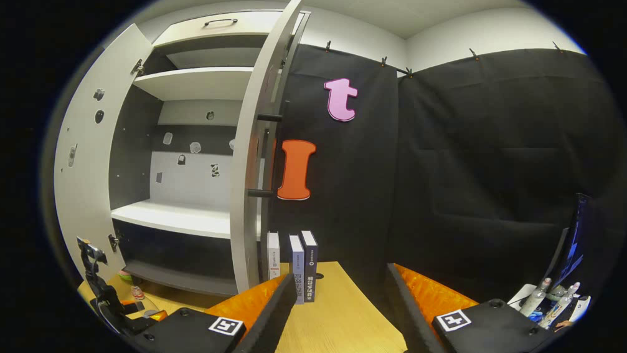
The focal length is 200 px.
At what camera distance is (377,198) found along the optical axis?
1.069 m

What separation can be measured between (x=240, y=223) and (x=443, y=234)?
0.957m

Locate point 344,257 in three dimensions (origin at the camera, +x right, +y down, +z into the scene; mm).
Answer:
(166, 519, 1038)

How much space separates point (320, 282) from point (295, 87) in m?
1.089

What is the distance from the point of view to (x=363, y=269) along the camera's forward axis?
3.477 feet

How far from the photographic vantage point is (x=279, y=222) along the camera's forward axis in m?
0.962

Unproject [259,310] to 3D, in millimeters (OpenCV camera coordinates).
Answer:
(-33, 82, 84)

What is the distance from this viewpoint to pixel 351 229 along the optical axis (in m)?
1.045

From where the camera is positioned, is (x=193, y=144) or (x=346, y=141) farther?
(x=346, y=141)

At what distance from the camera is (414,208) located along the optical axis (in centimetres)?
96.7

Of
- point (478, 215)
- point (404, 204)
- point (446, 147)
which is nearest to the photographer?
point (478, 215)

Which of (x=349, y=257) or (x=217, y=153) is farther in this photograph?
(x=349, y=257)

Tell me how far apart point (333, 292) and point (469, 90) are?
4.256ft

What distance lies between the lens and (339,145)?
3.395 ft

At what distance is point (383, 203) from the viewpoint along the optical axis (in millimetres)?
1074

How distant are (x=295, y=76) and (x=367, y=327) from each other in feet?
4.251

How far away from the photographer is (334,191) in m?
1.028

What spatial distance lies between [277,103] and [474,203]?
897mm

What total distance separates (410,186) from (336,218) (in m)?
0.461

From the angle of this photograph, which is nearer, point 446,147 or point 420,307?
point 420,307

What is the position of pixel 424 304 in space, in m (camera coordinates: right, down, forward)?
(0.056, 0.075, 0.072)

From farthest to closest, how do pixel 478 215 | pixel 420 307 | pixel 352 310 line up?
1. pixel 478 215
2. pixel 352 310
3. pixel 420 307

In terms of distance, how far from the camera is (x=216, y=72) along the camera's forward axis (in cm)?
43.7
